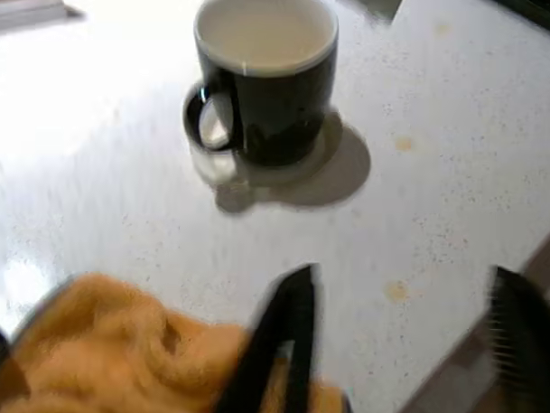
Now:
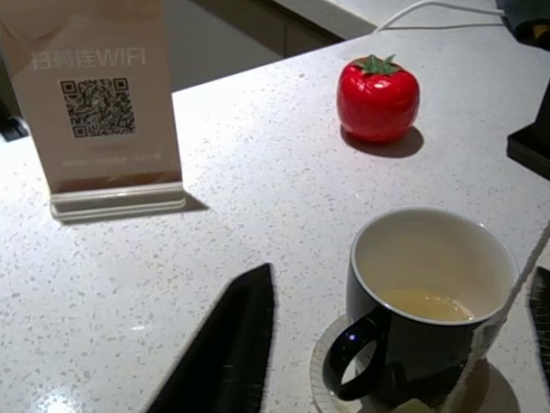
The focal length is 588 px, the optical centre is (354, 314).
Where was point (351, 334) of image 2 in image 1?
[199, 89]
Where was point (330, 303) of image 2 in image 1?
hidden
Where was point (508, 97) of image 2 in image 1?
out of view
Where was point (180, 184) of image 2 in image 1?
out of view
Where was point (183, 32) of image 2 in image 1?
out of view
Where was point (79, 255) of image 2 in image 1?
out of view
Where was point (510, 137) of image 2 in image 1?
out of view
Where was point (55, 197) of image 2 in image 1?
out of view
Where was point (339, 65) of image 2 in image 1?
out of view
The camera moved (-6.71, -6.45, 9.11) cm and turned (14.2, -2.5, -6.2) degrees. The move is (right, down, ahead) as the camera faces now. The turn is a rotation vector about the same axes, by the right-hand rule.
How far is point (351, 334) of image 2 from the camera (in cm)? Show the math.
Match in image 1: (199, 89)
Lens distortion: small
Corrected for the turn = (199, 89) rotated by (-14.2, 2.5, 6.2) degrees = (251, 233)
Disparity in y = 233 - 334 = -101 px
Pixels from centre = 233 - 314 = -81 px
Depth = (focal length × move down - pixels from centre × move ahead) / disparity = (588 × (-6.45) - (-81) × 9.11) / (-101) = (-3792.6 - (-737.91)) / (-101) = -3054.69 / (-101) = 30.2 cm
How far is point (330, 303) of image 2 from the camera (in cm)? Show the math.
Match in image 1: hidden, so can't triangulate
Estimated depth ≈ 42.2 cm
